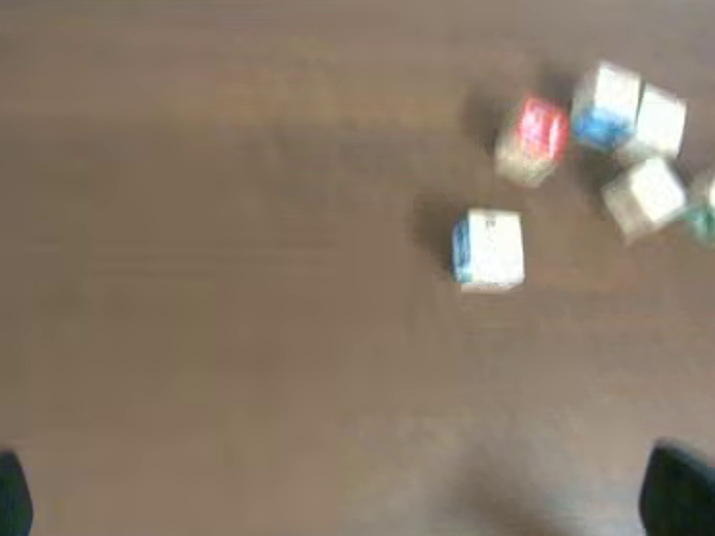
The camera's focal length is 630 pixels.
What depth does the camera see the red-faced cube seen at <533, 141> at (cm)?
Roughly 37.5 centimeters.
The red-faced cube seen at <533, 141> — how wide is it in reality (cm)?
Roughly 3.7 centimeters.
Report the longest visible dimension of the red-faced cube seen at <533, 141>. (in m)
Roughly 0.052 meters.
